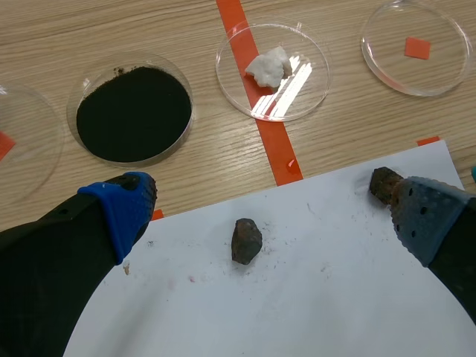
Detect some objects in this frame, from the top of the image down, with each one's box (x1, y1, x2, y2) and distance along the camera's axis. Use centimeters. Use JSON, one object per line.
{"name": "clear petri dish", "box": [361, 0, 473, 97], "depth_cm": 24.9}
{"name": "orange tape strip", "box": [216, 0, 303, 186], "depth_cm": 21.4}
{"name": "clear petri dish", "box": [216, 17, 332, 121], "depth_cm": 23.4}
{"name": "orange tape strip", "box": [405, 37, 431, 60], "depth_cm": 25.0}
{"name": "white rock", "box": [245, 46, 292, 88], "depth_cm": 21.9}
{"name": "clear petri dish", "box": [67, 51, 195, 168], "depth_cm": 22.7}
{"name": "black powder", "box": [77, 67, 192, 163], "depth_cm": 21.5}
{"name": "clear petri dish", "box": [0, 84, 64, 207], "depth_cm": 20.8}
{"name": "orange tape strip", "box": [0, 131, 16, 161], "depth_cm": 20.5}
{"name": "orange tape strip", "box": [416, 136, 440, 147], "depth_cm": 22.7}
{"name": "white paper sheet", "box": [65, 141, 476, 357], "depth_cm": 19.6}
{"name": "orange tape strip", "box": [151, 209, 164, 221], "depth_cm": 19.9}

